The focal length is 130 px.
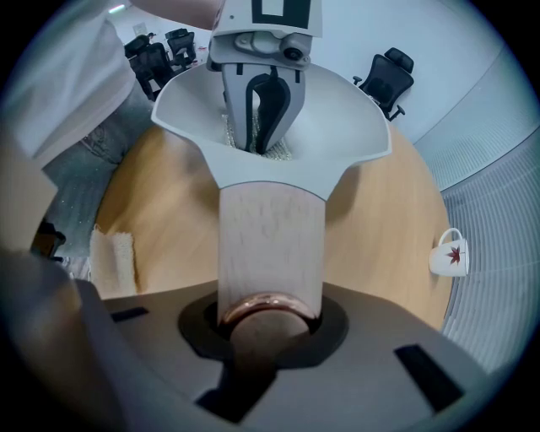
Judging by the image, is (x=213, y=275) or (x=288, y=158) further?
(x=288, y=158)

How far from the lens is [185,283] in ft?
0.425

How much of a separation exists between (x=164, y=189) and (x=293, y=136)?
218mm

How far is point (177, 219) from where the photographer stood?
149mm

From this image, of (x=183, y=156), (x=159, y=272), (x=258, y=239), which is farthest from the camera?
(x=183, y=156)

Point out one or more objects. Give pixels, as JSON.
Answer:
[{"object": "pale cloth", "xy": [112, 256]}]

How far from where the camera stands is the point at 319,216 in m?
0.068

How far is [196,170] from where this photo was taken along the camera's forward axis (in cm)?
16.9

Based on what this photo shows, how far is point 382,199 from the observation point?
187mm

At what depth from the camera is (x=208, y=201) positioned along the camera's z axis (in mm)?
159

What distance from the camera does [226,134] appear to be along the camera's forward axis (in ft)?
0.544

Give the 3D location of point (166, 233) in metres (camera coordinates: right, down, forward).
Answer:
(-0.139, 0.029, 0.143)

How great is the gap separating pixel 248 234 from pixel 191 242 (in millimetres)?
125

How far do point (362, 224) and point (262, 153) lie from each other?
182 millimetres

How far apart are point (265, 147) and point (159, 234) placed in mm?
186

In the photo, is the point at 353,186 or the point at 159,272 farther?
the point at 353,186

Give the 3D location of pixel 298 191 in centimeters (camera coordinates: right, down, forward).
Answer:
(1.6, -1.1, 6.9)

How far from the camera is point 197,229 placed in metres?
0.148
